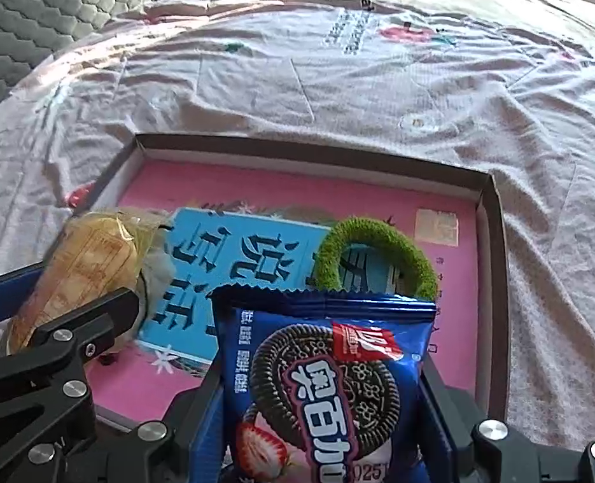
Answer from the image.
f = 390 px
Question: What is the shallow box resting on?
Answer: A wrinkled, pale bedsheet

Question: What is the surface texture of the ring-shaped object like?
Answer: Fuzzy, like moss or grass

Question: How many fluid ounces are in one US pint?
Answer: 16 fluid ounces

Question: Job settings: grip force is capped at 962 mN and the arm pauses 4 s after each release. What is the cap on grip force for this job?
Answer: The grip force is capped at 962 mN.

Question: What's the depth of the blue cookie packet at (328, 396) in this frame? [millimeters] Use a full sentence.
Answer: Relative to the camera, the blue cookie packet at (328, 396) sits at a depth of 95 mm.

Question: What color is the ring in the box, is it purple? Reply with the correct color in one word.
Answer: Green

